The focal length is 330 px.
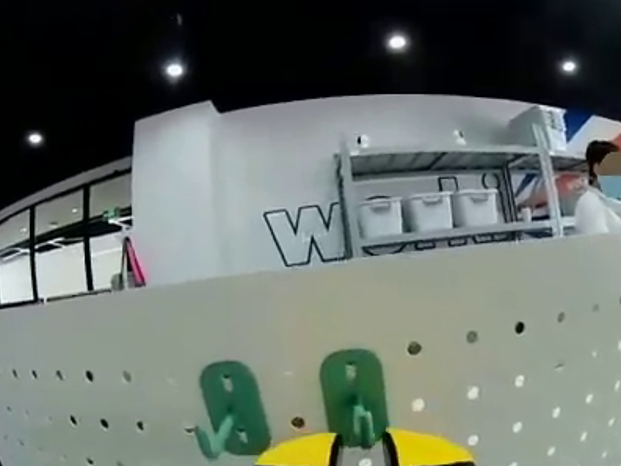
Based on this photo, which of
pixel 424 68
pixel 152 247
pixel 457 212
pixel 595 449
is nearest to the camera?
pixel 595 449

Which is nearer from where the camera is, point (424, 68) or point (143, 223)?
point (143, 223)

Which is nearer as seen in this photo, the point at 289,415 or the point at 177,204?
the point at 289,415

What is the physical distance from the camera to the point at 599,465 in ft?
0.35

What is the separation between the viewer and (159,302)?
13.0 centimetres

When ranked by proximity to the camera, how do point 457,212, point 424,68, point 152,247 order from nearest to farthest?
point 457,212, point 152,247, point 424,68

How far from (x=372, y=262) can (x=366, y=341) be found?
0.102 feet

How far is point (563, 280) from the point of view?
4.82 inches

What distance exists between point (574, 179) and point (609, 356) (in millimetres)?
3364

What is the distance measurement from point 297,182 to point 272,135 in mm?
471

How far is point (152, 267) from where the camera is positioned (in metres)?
2.32

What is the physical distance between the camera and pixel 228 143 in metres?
2.68

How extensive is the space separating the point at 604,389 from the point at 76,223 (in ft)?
13.87

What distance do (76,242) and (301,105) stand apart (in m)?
2.87

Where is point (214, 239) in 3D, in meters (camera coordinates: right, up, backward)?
(-0.701, -0.032, -2.343)

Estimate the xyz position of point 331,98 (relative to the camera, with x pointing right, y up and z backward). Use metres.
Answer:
(0.153, 1.179, -2.725)

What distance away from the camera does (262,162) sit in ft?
8.68

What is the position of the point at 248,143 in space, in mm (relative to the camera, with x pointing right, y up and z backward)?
(-525, 747, -2673)

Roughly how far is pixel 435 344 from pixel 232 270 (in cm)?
252.9

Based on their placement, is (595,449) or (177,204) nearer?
(595,449)

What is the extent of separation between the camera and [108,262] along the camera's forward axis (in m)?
3.09

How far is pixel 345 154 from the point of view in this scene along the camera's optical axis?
1.97m

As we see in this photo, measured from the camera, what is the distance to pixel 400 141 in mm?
2651
